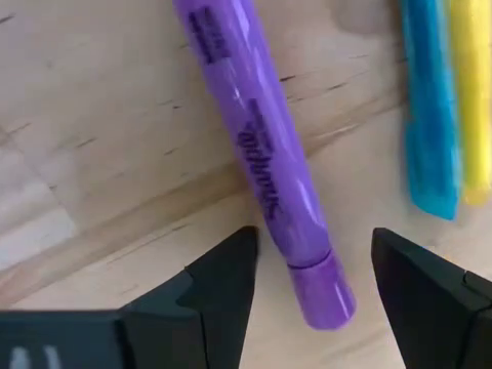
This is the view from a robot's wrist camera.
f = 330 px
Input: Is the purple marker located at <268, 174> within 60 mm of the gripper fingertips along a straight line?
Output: Yes
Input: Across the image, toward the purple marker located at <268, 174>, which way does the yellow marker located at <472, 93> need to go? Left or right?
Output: Left
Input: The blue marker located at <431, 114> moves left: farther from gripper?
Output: No
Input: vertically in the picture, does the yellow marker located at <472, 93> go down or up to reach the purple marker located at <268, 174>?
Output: Down
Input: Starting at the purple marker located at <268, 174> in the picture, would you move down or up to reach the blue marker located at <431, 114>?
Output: Up
